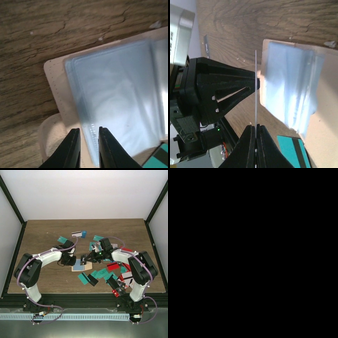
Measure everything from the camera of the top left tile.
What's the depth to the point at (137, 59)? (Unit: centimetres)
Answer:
10.6 cm
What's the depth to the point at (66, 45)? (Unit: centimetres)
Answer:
10.0 cm
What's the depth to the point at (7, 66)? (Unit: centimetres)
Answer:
9.5 cm
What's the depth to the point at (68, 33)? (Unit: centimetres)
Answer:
9.8 cm
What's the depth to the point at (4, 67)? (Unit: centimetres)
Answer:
9.5 cm
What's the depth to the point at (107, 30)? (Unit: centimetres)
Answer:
10.3 cm
